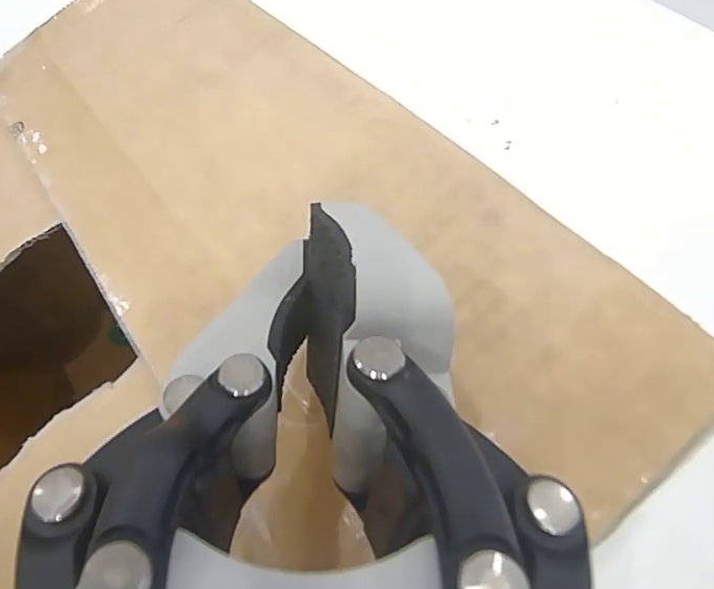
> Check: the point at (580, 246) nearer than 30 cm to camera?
yes
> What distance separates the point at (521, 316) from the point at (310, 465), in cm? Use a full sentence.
As the crow flies, the point at (521, 316) to the point at (310, 465) is 6.7 cm.
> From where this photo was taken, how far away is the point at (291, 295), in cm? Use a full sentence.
Seen from the camera, the point at (291, 295) lies at a depth of 10.9 cm.
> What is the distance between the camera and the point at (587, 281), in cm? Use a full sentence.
In this image, the depth of the point at (587, 281) is roughly 13.5 cm.
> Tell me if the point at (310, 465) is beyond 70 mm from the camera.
yes
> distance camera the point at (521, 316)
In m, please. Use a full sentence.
The estimated depth of the point at (521, 316) from the camera is 0.136 m.
